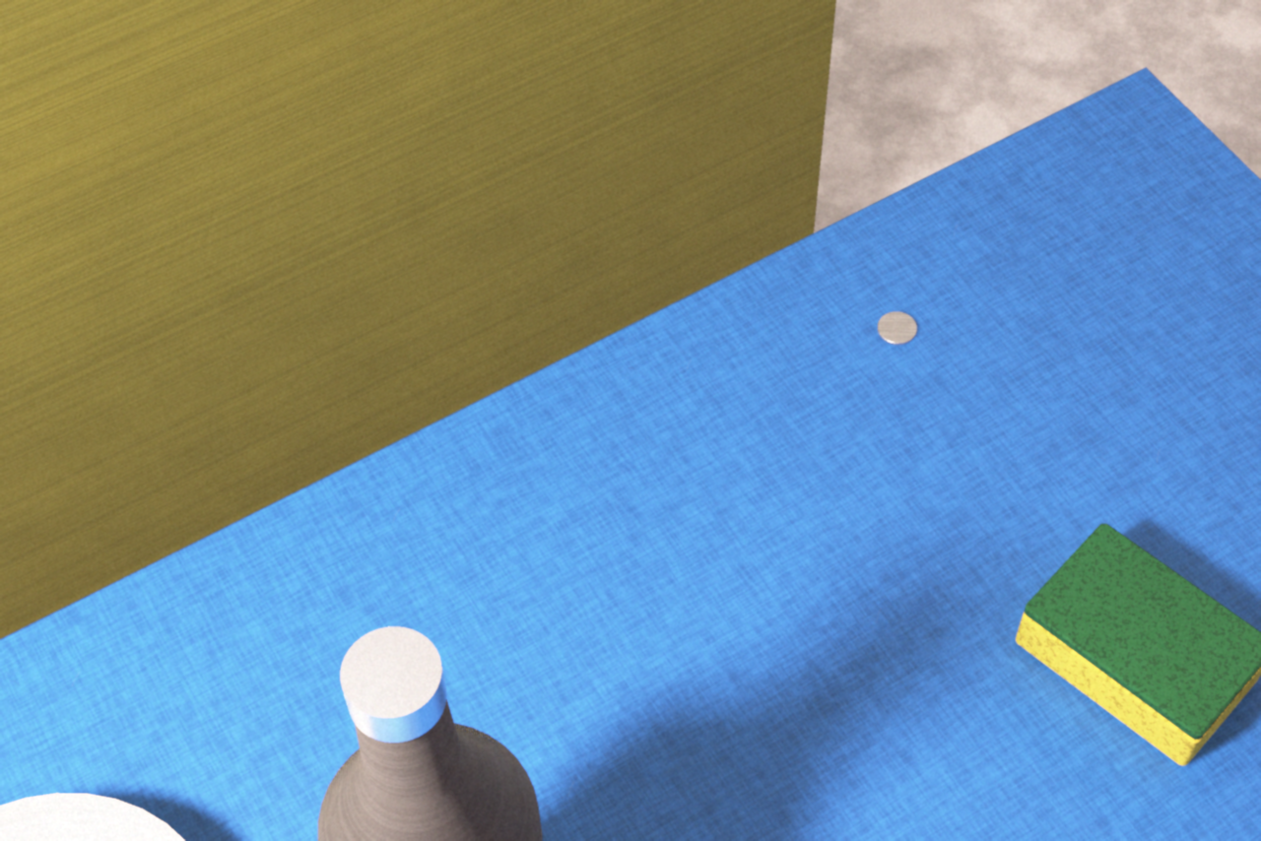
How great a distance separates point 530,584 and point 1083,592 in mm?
254

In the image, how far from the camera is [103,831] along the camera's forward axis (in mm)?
857

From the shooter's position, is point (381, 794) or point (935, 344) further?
point (935, 344)

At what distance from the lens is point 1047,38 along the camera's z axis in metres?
2.09

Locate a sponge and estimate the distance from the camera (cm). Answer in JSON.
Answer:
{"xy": [1143, 643], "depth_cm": 90.3}

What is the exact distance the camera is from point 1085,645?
90.2 cm

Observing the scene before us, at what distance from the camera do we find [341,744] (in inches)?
36.15

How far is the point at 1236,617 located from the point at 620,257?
2.380 ft

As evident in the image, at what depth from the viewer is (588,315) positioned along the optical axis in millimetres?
1581

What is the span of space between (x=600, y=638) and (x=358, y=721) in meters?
0.35

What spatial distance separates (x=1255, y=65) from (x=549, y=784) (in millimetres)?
1432

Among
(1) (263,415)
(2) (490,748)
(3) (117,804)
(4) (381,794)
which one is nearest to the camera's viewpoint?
(4) (381,794)

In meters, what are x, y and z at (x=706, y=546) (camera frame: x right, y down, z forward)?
(0.036, 0.060, 0.973)

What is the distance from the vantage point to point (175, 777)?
91.1 centimetres

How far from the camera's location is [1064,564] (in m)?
0.93

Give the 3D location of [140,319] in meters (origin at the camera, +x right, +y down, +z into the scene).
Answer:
(-0.312, -0.064, 1.301)

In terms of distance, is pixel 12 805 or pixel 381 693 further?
pixel 12 805

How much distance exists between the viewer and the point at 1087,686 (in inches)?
36.18
